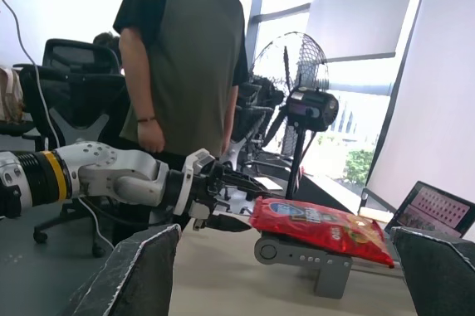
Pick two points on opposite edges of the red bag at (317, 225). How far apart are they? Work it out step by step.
Physical span ≈ 19.2 cm
Edges: (254, 208), (384, 244)
Span in the image = sqrt((384 - 254)^2 + (244 - 208)^2) = 135 px
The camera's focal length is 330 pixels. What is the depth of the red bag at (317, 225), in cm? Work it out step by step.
Depth = focal length * physical span / span in the image = 330 * 19.2 / 135 = 46.9 cm
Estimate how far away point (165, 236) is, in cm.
9.1
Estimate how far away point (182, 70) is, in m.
0.967
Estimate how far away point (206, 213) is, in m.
0.461
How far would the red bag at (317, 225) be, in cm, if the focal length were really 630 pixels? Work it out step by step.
Depth = focal length * physical span / span in the image = 630 * 19.2 / 135 = 89.6 cm
